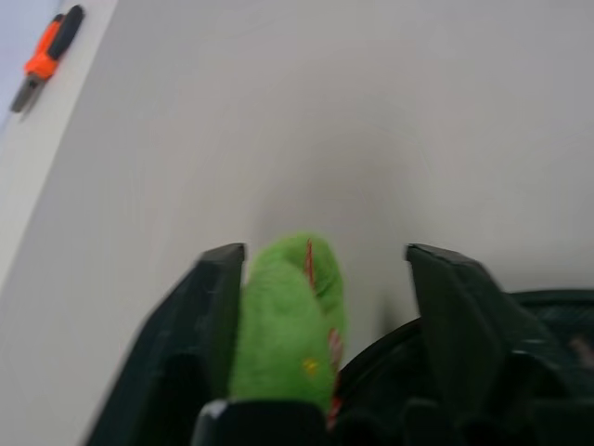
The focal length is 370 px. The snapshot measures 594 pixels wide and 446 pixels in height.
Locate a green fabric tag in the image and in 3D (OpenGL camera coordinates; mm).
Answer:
[287,316], at (-3, -23, -89)

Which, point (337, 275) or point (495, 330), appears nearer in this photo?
point (495, 330)

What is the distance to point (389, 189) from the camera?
0.133 m

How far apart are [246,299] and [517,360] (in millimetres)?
58

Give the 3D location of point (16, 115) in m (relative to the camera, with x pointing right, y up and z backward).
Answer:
(-0.326, 0.123, -0.419)

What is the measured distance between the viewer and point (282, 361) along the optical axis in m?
0.082

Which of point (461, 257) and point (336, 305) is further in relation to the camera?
point (336, 305)

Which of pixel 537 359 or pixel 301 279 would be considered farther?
pixel 301 279

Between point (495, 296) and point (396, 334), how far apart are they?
0.044 m

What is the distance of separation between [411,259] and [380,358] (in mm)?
31

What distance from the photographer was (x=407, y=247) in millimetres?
101

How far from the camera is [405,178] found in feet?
0.434

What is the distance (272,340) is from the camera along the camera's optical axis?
8.4cm

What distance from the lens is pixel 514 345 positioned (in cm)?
6.1

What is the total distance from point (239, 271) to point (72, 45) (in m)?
0.438

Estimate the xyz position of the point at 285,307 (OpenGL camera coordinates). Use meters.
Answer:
(-0.003, -0.021, -0.091)

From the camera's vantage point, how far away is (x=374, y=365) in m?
0.105

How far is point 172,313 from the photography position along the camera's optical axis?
0.222 ft
